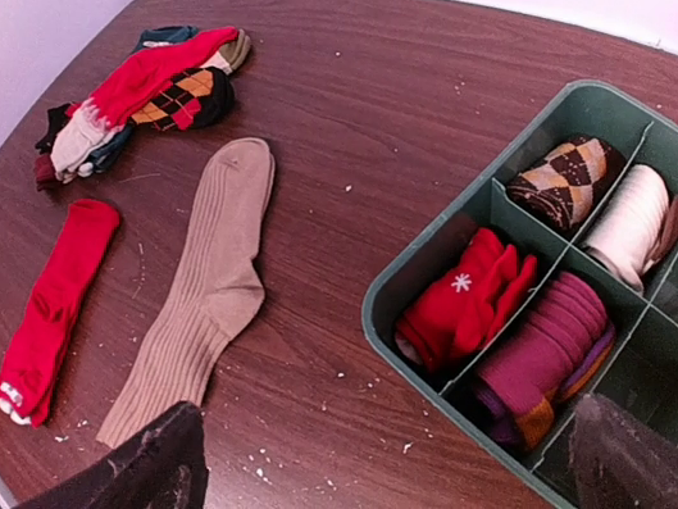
Along the approach axis only, how far from the fingertips to the plain tan-brown ribbed knit sock? -> 199 mm
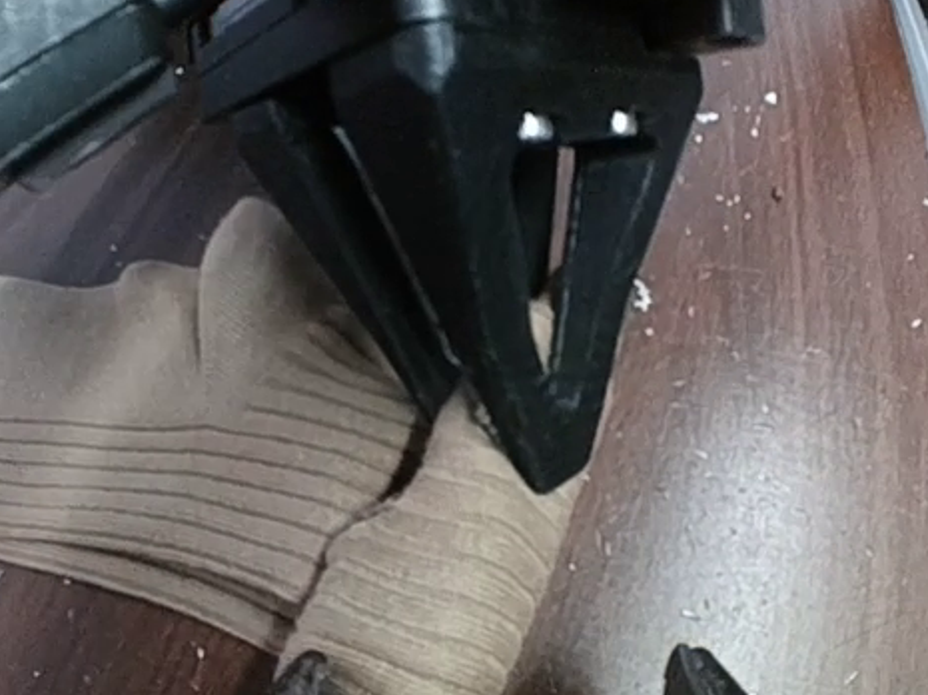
Along the approach axis only, how far from the fingertips to the plain tan-brown ribbed knit sock located at x=178, y=438? -> 47 mm
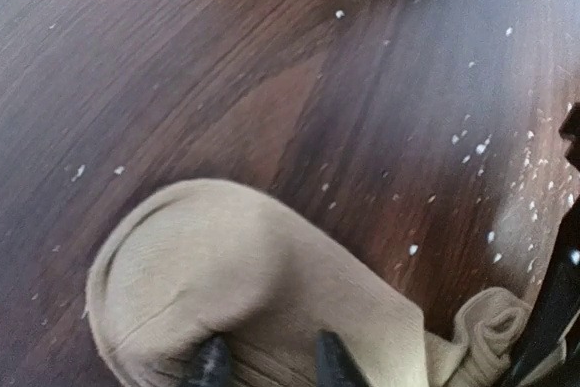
Along the approach axis only, how far from the fingertips to the plain tan-brown ribbed knit sock? -> 14 mm
